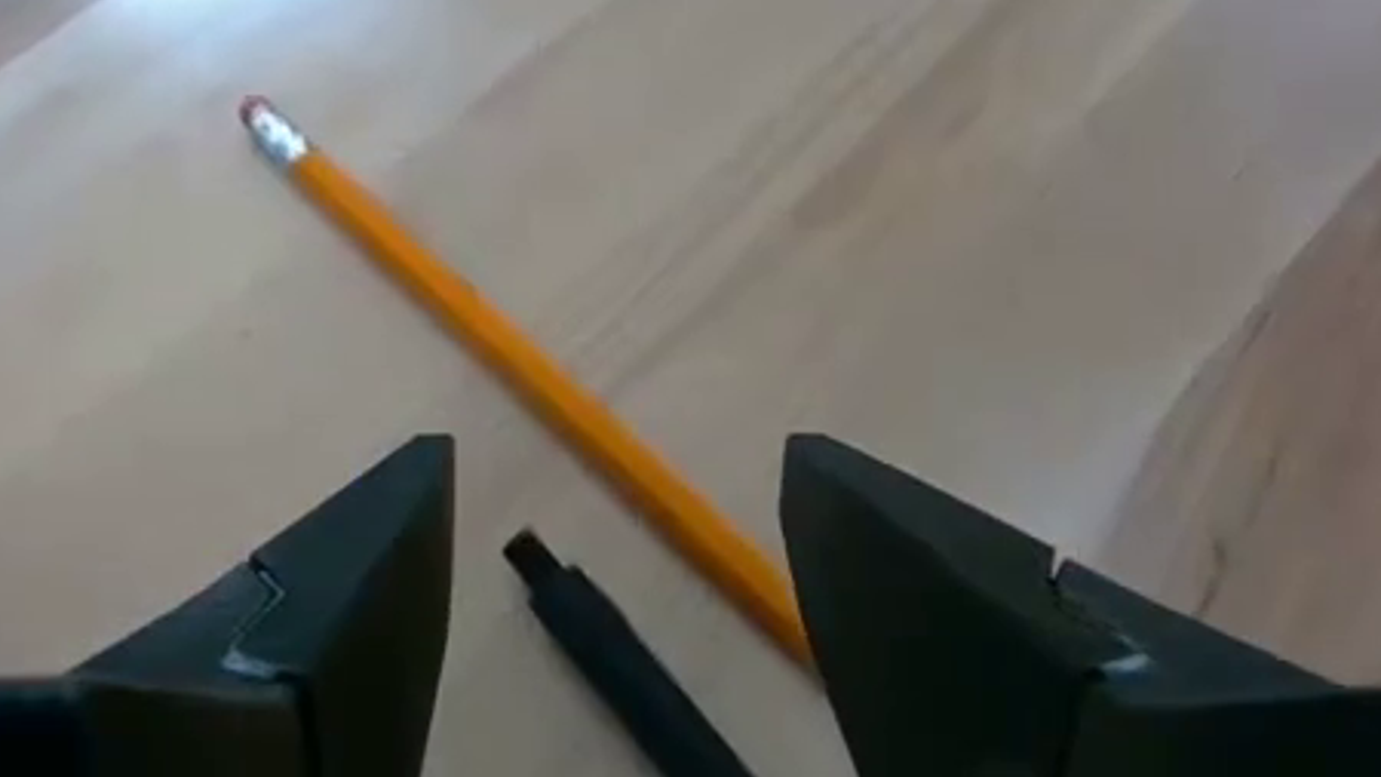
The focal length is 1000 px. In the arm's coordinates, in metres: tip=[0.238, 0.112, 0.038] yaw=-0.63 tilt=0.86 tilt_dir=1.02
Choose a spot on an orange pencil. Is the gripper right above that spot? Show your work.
Orange pencil: pixel (679, 514)
Where the gripper would land: (643, 596)
Offset right in the image ≈ 0.006 m
Offset up in the image ≈ 0.012 m
Image right, in the arm's axes = (cos(yaw), sin(yaw)) = (cos(-0.63), sin(-0.63)) = (0.808, -0.589)
Image up, in the arm's axes = (-sin(yaw), cos(yaw)) = (0.589, 0.808)
Move = offset right * image right + offset up * image up = 0.006 * (0.808, -0.589) + 0.012 * (0.589, 0.808) = (0.012, 0.006) m
Target = tip + move = (0.238, 0.112) + (0.012, 0.006) = (0.250, 0.118) m
Distance to move = sqrt(0.012^2 + 0.006^2) = 0.013 m
Lined up (within 0.02 m)? 0.013 < 0.02, so yes
